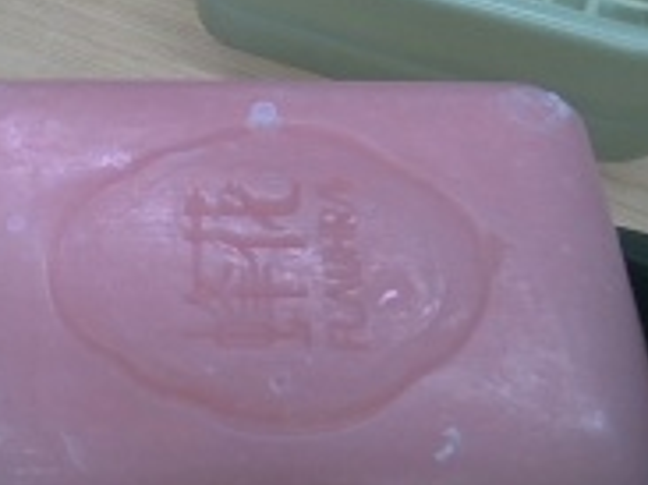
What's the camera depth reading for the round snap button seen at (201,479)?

I don't see the round snap button anywhere in the frame.

